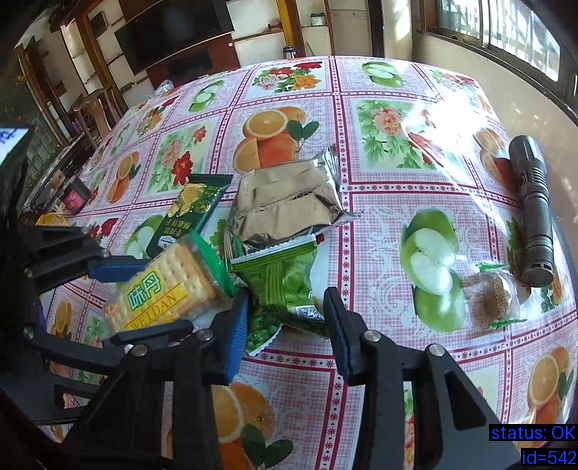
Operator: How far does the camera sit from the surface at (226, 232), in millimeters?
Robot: 160
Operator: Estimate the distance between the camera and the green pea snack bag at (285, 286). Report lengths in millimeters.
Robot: 111
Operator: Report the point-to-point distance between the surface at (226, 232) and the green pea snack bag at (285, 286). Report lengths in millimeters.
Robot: 72
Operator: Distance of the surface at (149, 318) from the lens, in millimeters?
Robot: 113
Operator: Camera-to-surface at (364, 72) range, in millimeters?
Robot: 206
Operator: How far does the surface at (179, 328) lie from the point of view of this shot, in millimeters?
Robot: 113
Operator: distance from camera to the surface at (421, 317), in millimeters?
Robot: 108
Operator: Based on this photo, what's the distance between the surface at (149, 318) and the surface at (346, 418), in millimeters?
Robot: 128
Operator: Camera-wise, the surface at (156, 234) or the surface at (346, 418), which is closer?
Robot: surface at (346, 418)
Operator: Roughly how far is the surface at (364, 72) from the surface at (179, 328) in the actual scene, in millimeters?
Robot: 316
